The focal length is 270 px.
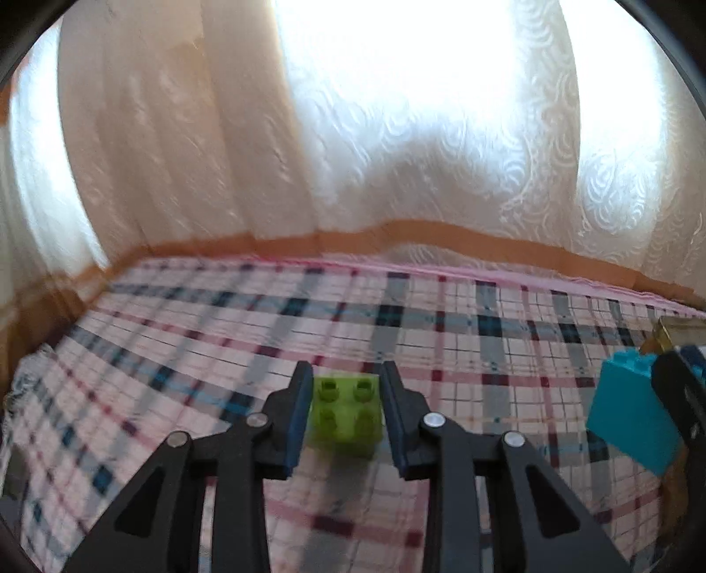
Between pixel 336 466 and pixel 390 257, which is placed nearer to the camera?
pixel 336 466

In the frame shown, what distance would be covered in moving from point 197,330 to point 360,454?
7.30 inches

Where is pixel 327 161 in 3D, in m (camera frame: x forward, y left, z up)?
(0.223, 0.016, 0.128)

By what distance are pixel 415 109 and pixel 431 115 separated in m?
0.016

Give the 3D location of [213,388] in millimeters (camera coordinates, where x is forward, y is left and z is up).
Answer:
(176, 98, -64)

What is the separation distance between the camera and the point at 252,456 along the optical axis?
2.54 inches

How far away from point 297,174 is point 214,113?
11.6cm

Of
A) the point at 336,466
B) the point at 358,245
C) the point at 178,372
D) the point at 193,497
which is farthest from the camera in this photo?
the point at 358,245

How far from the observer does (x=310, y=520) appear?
103 mm

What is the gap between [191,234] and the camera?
328 mm

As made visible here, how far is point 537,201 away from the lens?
0.195 metres

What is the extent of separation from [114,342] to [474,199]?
16.32 inches

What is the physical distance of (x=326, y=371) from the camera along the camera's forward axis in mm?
183

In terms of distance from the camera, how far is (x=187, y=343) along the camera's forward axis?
0.703ft

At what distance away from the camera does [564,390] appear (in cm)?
13.9

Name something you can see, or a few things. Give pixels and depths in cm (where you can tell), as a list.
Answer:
- green brick [347, 419]: 10.9 cm
- plaid cloth [441, 318]: 21.2 cm
- teal brick [633, 419]

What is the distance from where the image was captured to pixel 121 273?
359mm

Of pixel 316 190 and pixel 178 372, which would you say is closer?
pixel 178 372
